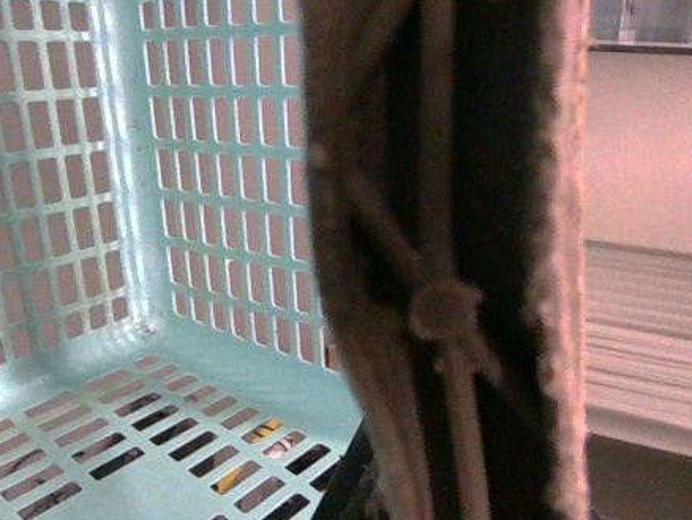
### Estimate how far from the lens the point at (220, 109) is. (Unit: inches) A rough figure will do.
12 inches

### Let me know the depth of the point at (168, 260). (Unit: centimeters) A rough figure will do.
36 centimeters

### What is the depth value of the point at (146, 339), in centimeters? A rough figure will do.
37 centimeters

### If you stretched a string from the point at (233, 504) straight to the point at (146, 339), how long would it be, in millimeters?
141 millimeters

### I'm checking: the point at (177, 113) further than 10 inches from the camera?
yes

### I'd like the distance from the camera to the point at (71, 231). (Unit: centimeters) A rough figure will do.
33 centimeters

